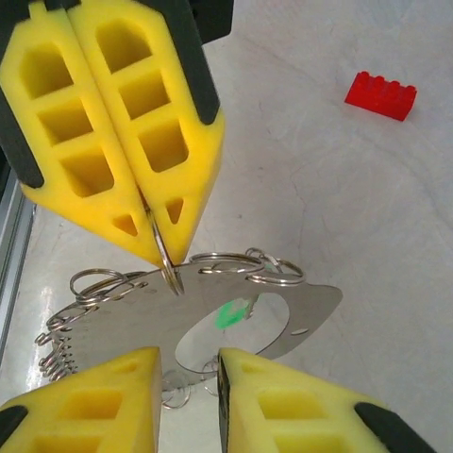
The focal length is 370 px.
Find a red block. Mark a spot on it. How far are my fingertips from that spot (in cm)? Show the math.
Where the fingertips would meet: pixel (190, 367), depth ≈ 9.3 cm
Red block: pixel (391, 99), depth ≈ 37.7 cm
Ahead = object depth - fingertip depth = 37.7 - 9.3 = 28.4 cm
Right of the fingertips ≈ 21.1 cm
Down from the fingertips ≈ -16.7 cm
Straight-line distance = sqrt(ahead^2 + right^2 + down^2) = sqrt(28.4^2 + 21.1^2 + (-16.7)^2) = 39.1 cm
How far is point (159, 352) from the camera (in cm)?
8.8
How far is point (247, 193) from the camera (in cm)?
33.1
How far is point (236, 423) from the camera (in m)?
0.065
